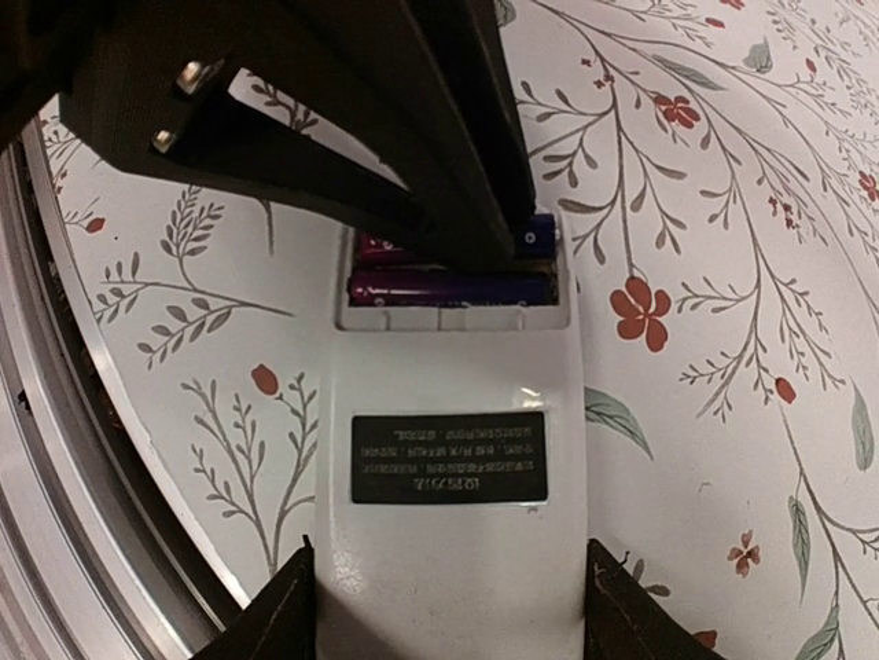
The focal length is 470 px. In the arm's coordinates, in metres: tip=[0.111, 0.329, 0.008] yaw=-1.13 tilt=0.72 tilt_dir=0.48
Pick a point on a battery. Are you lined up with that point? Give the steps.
Battery: pixel (371, 288)
Going straight down, the gripper lands at: (448, 567)
Offset right in the image ~ -0.014 m
Offset up in the image ~ 0.060 m
Image right, in the arm's axes = (cos(yaw), sin(yaw)) = (cos(-1.13), sin(-1.13)) = (0.427, -0.904)
Image up, in the arm's axes = (-sin(yaw), cos(yaw)) = (0.904, 0.427)
Move = offset right * image right + offset up * image up = -0.014 * (0.427, -0.904) + 0.060 * (0.904, 0.427) = (0.048, 0.038) m
Target = tip + move = (0.111, 0.329) + (0.048, 0.038) = (0.159, 0.367) m
Distance to move = sqrt(0.048**2 + 0.038**2) = 0.061 m
Lined up (within 0.02 m)? 0.061 >= 0.02, so no
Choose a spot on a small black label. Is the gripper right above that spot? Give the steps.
Small black label: pixel (416, 459)
Going straight down, the gripper lands at: (448, 567)
Offset right in the image ~ -0.004 m
Offset up in the image ~ 0.024 m
Image right, in the arm's axes = (cos(yaw), sin(yaw)) = (cos(-1.13), sin(-1.13)) = (0.427, -0.904)
Image up, in the arm's axes = (-sin(yaw), cos(yaw)) = (0.904, 0.427)
Move = offset right * image right + offset up * image up = -0.004 * (0.427, -0.904) + 0.024 * (0.904, 0.427) = (0.020, 0.014) m
Target = tip + move = (0.111, 0.329) + (0.020, 0.014) = (0.131, 0.343) m
Distance to move = sqrt(0.020**2 + 0.014**2) = 0.024 m
Lined up (within 0.02 m)? 0.024 >= 0.02, so no
